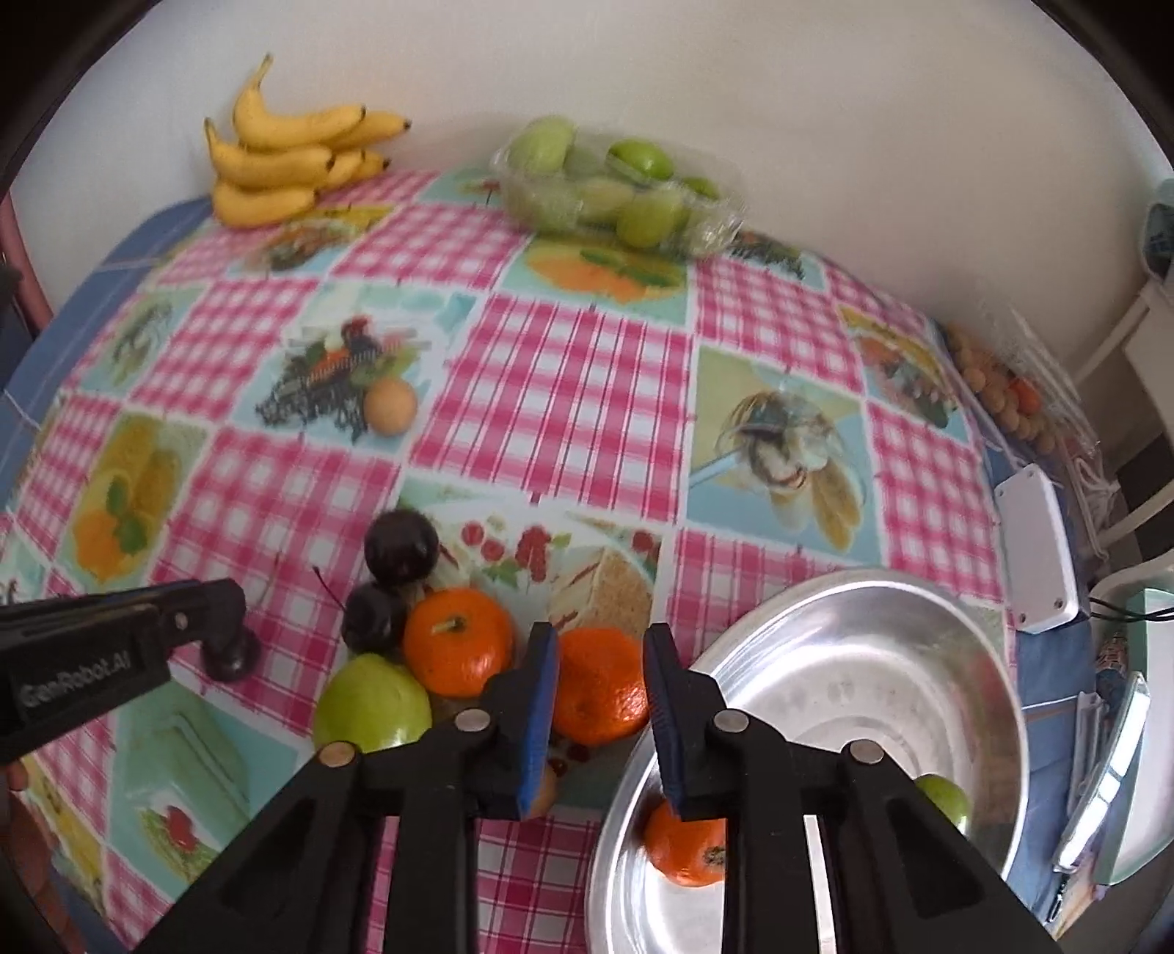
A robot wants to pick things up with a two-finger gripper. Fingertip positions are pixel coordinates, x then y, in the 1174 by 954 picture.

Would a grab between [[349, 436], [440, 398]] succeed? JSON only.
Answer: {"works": true}

